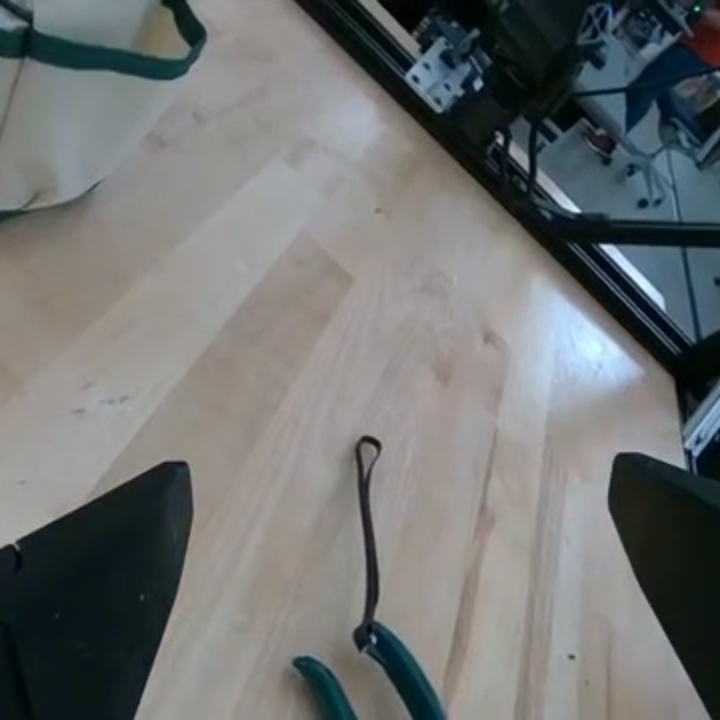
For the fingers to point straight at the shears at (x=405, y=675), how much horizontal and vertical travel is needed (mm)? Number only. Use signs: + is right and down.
(18, 160)
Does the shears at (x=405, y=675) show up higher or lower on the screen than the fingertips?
lower
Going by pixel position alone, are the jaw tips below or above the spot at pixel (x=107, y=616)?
above
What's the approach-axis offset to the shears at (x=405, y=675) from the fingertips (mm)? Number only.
115
